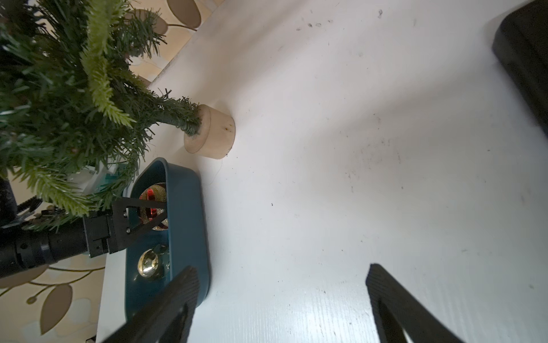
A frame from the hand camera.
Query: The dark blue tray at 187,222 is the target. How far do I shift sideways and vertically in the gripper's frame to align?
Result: left by 14.9 centimetres / down by 12.2 centimetres
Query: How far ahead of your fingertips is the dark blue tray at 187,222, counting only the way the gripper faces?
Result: 17.5 centimetres
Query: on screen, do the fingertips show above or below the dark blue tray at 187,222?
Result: below
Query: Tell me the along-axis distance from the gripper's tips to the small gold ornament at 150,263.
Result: 17.3 centimetres
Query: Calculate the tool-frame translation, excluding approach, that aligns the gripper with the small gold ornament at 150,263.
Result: left by 23.3 centimetres / down by 20.9 centimetres
